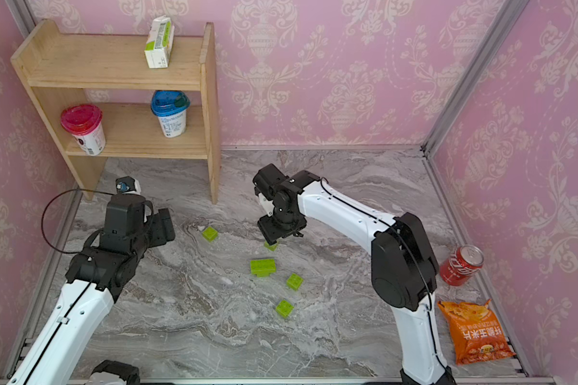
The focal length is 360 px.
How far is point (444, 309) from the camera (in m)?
0.833
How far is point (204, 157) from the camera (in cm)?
91.9
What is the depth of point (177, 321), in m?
0.864
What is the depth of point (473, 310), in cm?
82.9
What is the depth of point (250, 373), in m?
0.792
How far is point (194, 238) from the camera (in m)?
1.007
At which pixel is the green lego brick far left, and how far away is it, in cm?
(210, 234), 99.8 cm
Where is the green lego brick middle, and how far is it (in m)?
(295, 281), 0.905 m
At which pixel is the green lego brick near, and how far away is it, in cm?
(284, 308), 86.8 cm
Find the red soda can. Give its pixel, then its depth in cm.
(467, 260), 84.2 cm
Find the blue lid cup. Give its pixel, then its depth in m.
(171, 112), 0.881 m
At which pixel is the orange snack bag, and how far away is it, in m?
(478, 336), 0.791 m
